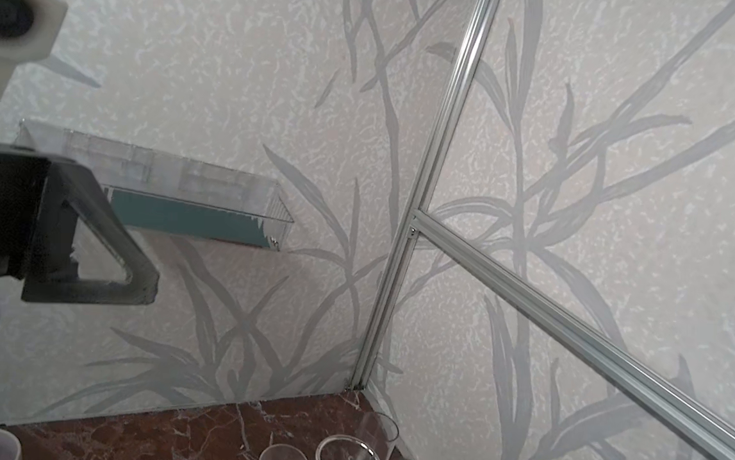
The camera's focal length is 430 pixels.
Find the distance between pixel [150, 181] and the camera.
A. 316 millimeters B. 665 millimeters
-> B
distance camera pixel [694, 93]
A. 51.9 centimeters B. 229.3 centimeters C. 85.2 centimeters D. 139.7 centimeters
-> A
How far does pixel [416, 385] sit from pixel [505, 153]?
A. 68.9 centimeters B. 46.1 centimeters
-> B
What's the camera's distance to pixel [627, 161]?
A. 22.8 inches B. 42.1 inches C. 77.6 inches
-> A
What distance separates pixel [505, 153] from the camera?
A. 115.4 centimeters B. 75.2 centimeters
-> B
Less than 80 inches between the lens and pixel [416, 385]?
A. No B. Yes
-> B
